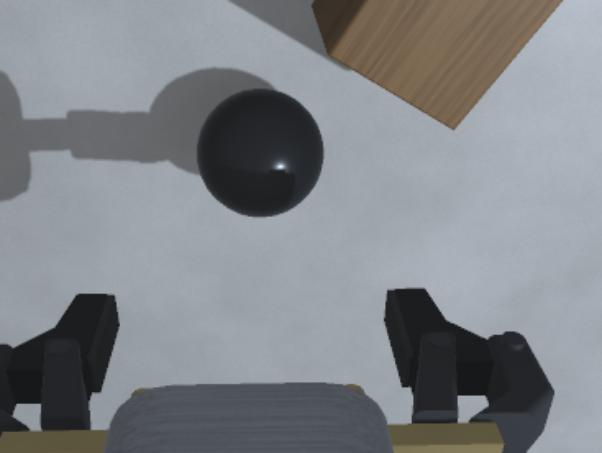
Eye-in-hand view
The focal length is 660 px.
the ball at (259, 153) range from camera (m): 0.187
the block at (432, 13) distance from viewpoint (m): 0.164
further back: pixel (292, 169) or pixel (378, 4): pixel (292, 169)
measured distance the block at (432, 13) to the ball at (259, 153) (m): 0.058
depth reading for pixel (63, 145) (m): 0.221
